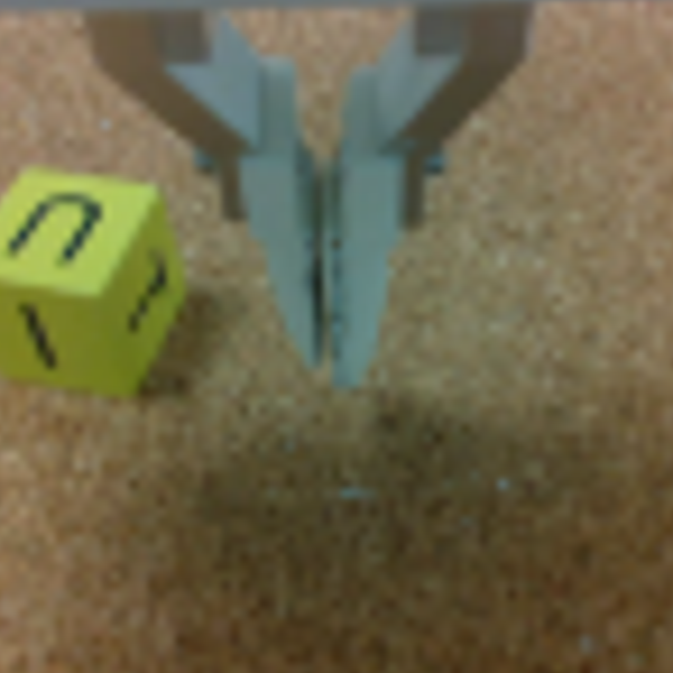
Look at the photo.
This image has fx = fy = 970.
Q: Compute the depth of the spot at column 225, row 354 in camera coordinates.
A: Looks like 22.7 centimetres.
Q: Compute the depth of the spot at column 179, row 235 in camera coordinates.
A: Looks like 25.6 centimetres.
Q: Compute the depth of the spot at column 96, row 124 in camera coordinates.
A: Looks like 29.0 centimetres.
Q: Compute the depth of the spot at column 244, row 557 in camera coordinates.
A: Looks like 19.2 centimetres.
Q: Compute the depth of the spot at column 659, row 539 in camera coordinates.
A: Looks like 18.9 centimetres.
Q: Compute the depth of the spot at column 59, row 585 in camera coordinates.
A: Looks like 19.0 centimetres.
